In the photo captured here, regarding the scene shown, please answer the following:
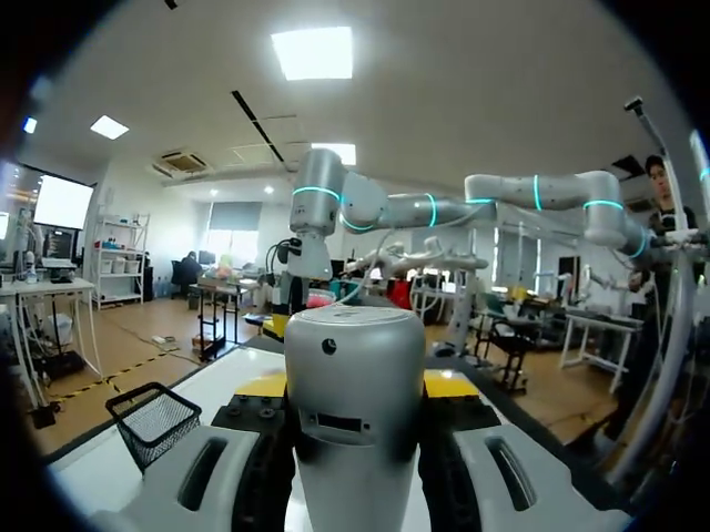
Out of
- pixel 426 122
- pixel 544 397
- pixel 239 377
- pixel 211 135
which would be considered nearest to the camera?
pixel 239 377

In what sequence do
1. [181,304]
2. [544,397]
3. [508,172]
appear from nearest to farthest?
[544,397] → [508,172] → [181,304]

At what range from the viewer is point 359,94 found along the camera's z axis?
68.38 inches

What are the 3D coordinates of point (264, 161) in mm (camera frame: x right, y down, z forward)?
(-1545, -1826, 3249)

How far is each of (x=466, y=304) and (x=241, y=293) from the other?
81.88 inches

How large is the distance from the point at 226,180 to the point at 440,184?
12.635 feet

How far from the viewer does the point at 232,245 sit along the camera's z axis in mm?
4532

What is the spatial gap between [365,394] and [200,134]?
11.604ft

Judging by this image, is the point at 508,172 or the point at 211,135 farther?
the point at 508,172

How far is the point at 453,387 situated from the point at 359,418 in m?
0.045

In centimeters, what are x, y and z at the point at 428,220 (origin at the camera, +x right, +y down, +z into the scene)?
(17.9, -14.3, 58.7)

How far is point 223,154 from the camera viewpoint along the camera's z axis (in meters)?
2.869

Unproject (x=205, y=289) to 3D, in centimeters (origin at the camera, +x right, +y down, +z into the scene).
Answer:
(-137.1, 13.8, 175.8)

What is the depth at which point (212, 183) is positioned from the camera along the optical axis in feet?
12.246

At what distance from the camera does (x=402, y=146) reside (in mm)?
2664

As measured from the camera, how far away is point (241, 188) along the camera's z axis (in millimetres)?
4109

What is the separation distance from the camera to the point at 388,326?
0.247ft

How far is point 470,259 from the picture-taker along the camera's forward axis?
1825mm

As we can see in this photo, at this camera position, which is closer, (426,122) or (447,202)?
(447,202)

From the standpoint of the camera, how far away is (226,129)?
217.2cm

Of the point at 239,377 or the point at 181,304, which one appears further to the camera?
the point at 181,304

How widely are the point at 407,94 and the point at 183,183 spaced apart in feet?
14.561

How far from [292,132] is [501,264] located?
4.411 m
